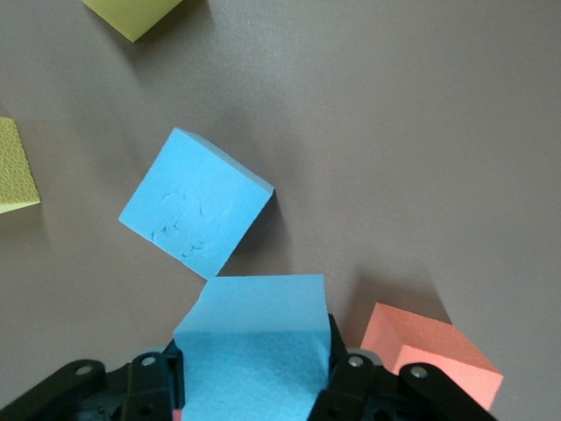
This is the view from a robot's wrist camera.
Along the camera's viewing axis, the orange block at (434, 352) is 19.1 cm out.
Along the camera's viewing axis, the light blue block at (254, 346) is 12.0 cm out.
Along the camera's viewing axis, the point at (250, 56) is 22.6 cm out.
